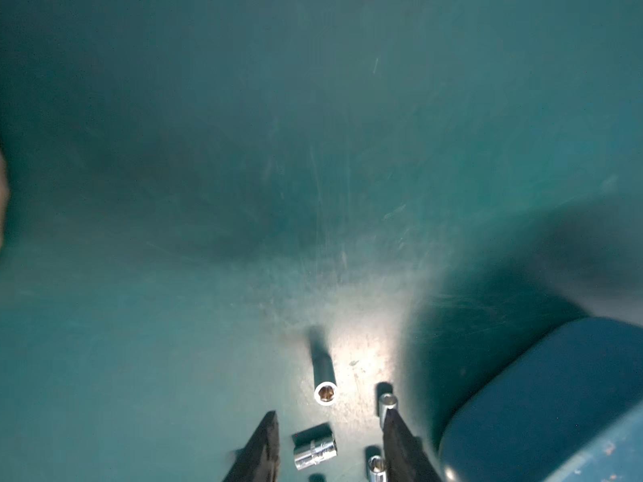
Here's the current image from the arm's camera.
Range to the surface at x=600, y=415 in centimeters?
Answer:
Approx. 11.1 cm
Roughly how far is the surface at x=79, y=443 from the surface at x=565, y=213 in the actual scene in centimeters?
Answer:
Approx. 31.0 cm
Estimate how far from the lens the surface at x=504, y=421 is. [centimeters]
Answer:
Approx. 13.5 cm
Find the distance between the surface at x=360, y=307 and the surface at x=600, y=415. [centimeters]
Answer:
Approx. 11.5 cm
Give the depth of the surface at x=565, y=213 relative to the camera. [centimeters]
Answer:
Approx. 14.9 cm
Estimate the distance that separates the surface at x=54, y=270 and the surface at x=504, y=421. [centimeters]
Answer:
Approx. 24.4 cm
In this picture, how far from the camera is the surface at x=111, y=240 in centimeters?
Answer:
Approx. 14.1 cm
